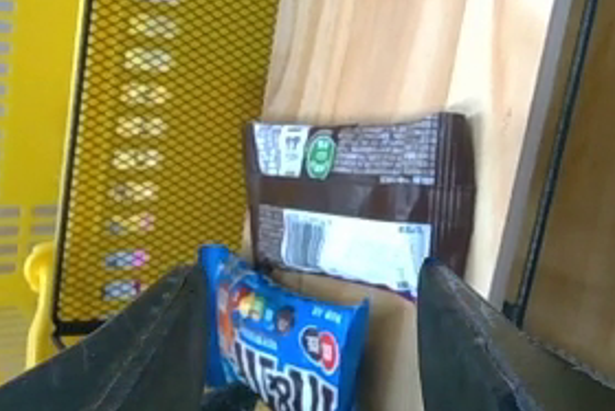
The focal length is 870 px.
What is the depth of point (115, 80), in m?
0.38
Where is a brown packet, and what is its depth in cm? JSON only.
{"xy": [354, 203], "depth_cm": 29.2}
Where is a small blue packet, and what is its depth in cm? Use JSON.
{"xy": [282, 343], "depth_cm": 30.9}
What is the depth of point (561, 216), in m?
0.43
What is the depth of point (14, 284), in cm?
67.4
